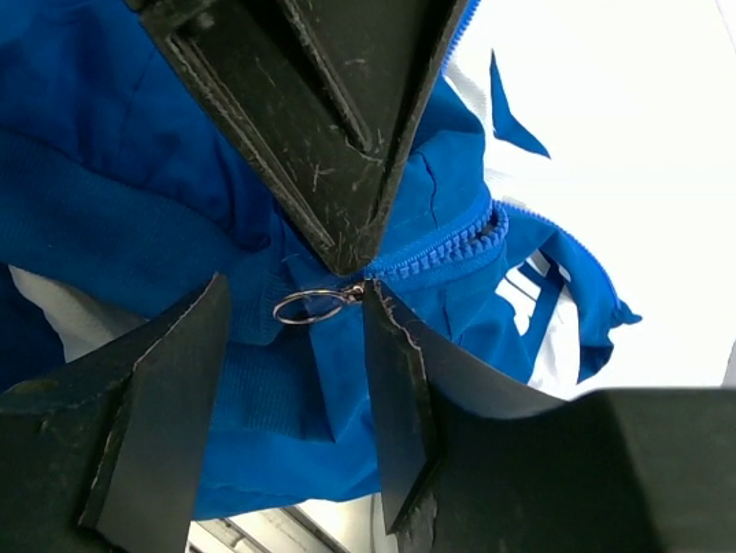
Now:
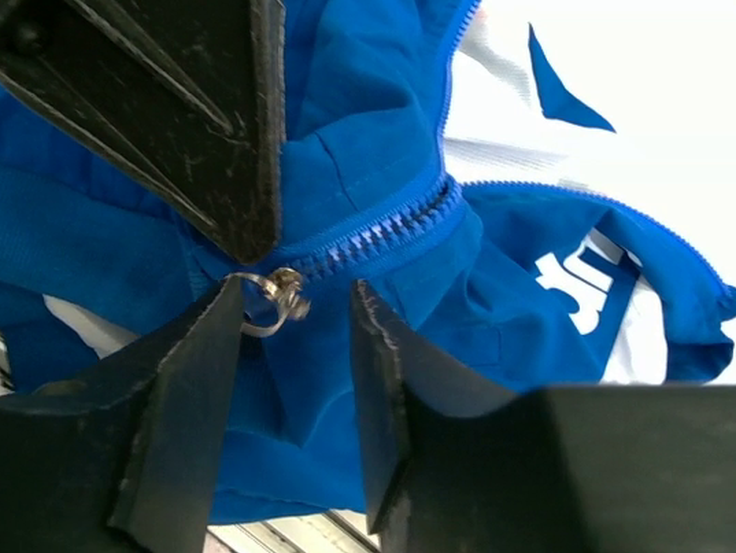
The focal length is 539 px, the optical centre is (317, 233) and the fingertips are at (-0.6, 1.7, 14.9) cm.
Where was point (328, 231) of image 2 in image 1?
[411, 245]
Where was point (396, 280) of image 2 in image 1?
[449, 291]
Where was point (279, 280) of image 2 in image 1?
[350, 291]
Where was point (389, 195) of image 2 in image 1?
[460, 213]
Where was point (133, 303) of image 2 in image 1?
[146, 289]
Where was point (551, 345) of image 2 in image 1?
[499, 346]
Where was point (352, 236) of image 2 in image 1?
[430, 251]
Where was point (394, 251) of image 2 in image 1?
[453, 265]
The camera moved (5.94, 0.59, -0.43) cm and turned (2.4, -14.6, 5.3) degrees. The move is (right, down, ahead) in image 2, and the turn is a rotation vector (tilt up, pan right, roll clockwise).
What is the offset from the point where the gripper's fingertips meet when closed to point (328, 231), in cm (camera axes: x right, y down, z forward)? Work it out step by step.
Same point in image 1: (411, 245)
Lens distortion: small
With the camera's turn undone = (411, 245) rotated by (-2.4, 14.6, -5.3) degrees = (565, 253)
Shift in x = 565 - 328 = 237 px
Pixels from centre = 565 - 317 = 248 px
Depth = (focal length * move right - pixels from centre * move ahead) / shift = (539 * 5.94 - 248 * (-0.43)) / 237 = (3201.66 - (-106.64)) / 237 = 3308.3 / 237 = 14.0 cm
Right of the camera = (x - centre x) * depth / focal length = (328 - 317) * 14.0 / 539 = 0.3 cm
Down from the camera = (y - centre y) * depth / focal length = (231 - 233) * 14.0 / 539 = -0.1 cm
Offset = (right, down, depth) - fingertips = (0.3, -0.1, 14.0) - (-0.6, 1.7, 14.9) = (0.9, -1.8, -0.9) cm
Is that point where the fingertips would close? no
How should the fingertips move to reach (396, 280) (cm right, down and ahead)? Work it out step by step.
Same point in image 1: (449, 291)
Lens distortion: small
With the camera's turn undone = (449, 291) rotated by (-2.4, 14.6, -5.3) degrees = (616, 301)
Shift in x = 616 - 396 = 220 px
Pixels from centre = 616 - 317 = 299 px
Depth = (focal length * move right - pixels from centre * move ahead) / shift = (539 * 5.94 - 299 * (-0.43)) / 220 = (3201.66 - (-128.57)) / 220 = 3330.23 / 220 = 15.1 cm
Right of the camera = (x - centre x) * depth / focal length = (396 - 317) * 15.1 / 539 = 2.2 cm
Down from the camera = (y - centre y) * depth / focal length = (280 - 233) * 15.1 / 539 = 1.3 cm
Offset = (right, down, depth) - fingertips = (2.2, 1.3, 15.1) - (-0.6, 1.7, 14.9) = (2.8, -0.4, 0.2) cm
Is that point where the fingertips would close? maybe
